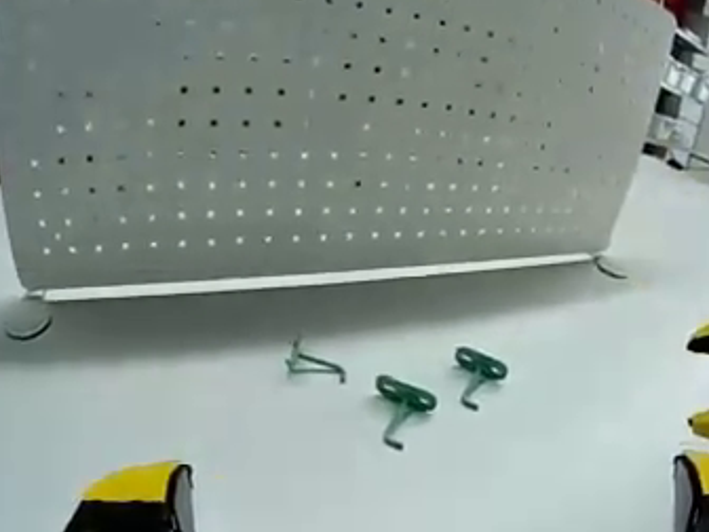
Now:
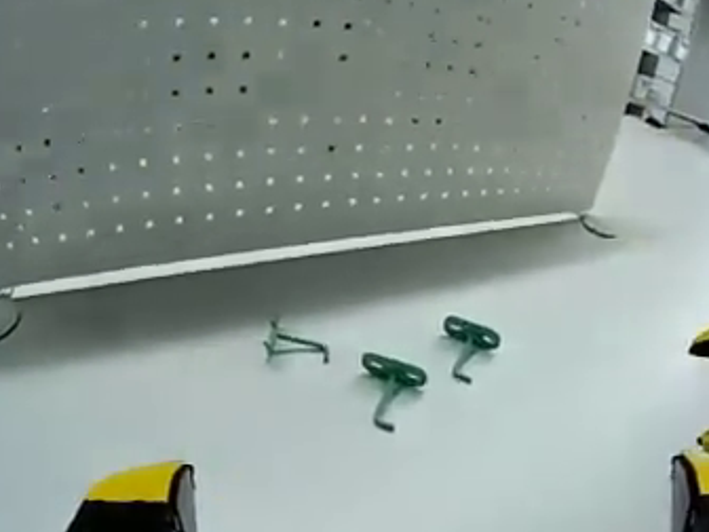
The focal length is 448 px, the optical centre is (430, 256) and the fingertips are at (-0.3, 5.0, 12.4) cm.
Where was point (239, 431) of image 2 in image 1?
[256, 442]
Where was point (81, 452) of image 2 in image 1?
[99, 452]
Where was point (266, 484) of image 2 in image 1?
[279, 492]
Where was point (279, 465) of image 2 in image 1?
[292, 475]
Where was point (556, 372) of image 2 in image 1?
[560, 404]
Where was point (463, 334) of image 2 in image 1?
[472, 364]
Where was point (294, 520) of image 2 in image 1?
[302, 526]
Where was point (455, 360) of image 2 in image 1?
[464, 387]
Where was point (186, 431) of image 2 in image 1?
[206, 438]
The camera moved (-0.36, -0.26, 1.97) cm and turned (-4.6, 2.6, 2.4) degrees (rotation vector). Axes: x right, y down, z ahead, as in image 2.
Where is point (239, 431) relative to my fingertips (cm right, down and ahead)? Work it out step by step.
In image 1: (256, 442)
Lens distortion: too large to triangulate
Estimated depth ≈ 22.9 cm
Right of the camera ≈ -11.1 cm
Down from the camera ≈ 10.1 cm
From the fingertips = (right, down, depth) − fingertips = (-11.1, 10.1, 22.9) − (-0.3, 5.0, 12.4) = (-10.8, 5.1, 10.5) cm
Between the fingers? no
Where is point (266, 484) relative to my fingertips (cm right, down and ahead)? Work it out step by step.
In image 1: (279, 492)
Lens distortion: too large to triangulate
Estimated depth ≈ 20.5 cm
Right of the camera ≈ -8.7 cm
Down from the camera ≈ 12.1 cm
From the fingertips = (right, down, depth) − fingertips = (-8.7, 12.1, 20.5) − (-0.3, 5.0, 12.4) = (-8.4, 7.1, 8.1) cm
Between the fingers? no
